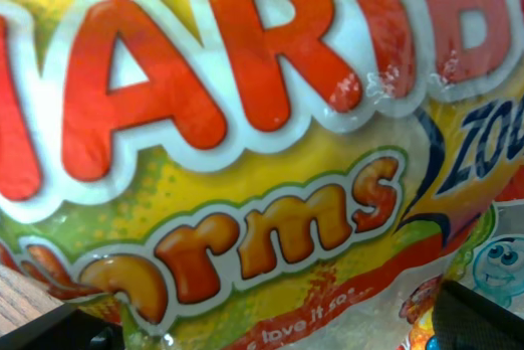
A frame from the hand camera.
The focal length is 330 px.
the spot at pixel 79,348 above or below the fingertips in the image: Below.
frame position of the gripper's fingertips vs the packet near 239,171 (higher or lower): Lower.
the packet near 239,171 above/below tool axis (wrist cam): Up 5.0 centimeters.
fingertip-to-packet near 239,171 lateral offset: Left 0.6 centimeters.
